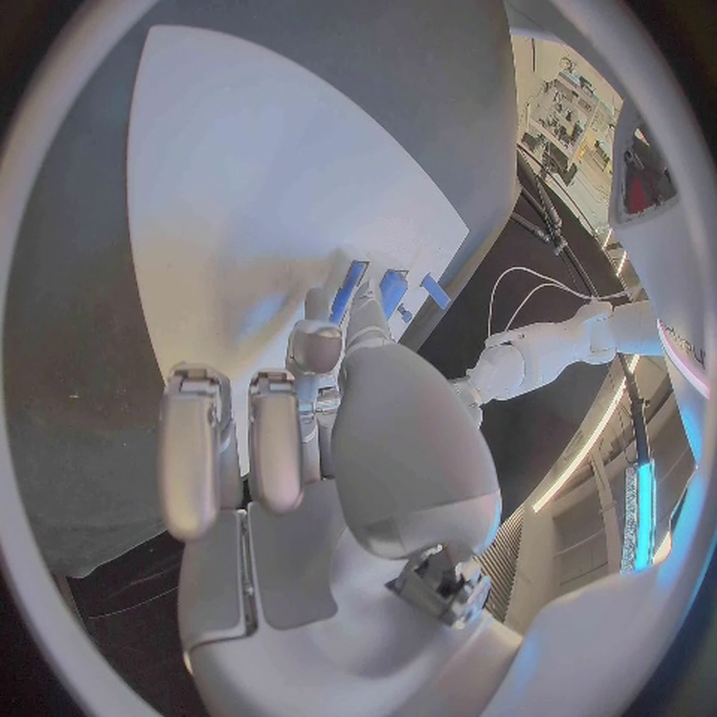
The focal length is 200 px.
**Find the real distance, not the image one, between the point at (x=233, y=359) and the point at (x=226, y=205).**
About 81 millimeters.

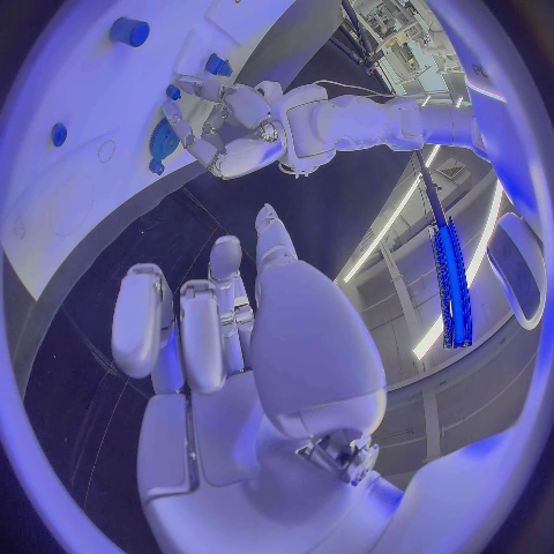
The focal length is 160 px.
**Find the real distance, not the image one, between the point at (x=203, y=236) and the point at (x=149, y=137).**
About 799 millimeters.

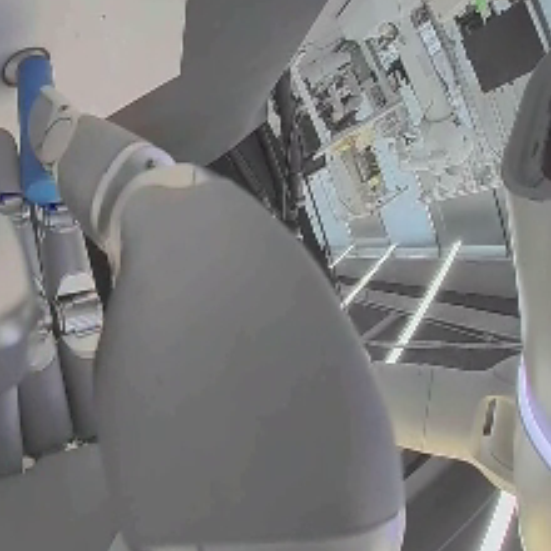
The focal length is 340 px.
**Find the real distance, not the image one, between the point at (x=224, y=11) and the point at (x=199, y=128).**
About 216 millimeters.

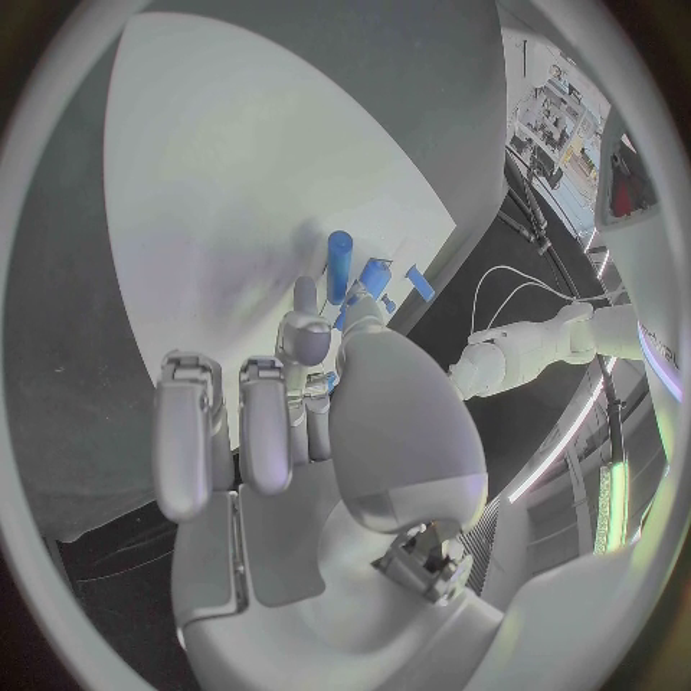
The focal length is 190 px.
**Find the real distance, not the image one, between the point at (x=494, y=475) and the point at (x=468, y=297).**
About 868 millimeters.

